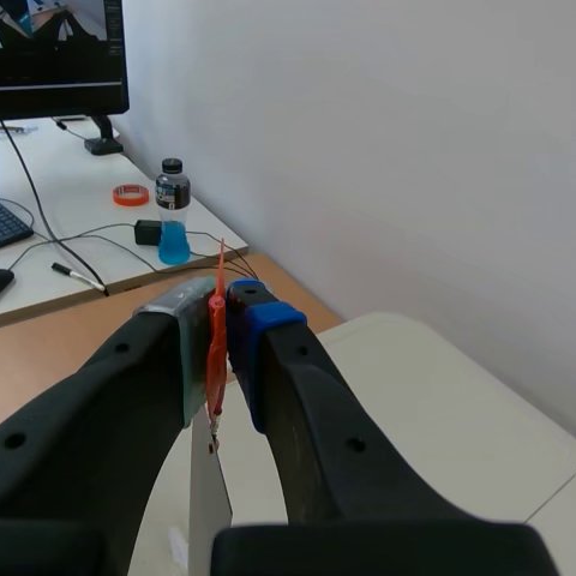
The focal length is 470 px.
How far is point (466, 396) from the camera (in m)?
0.507
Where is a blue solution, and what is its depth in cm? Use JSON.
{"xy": [174, 246], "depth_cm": 101.6}
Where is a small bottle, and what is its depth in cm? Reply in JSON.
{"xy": [172, 189], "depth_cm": 91.8}
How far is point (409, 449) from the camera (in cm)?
44.7
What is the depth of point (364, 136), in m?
0.752
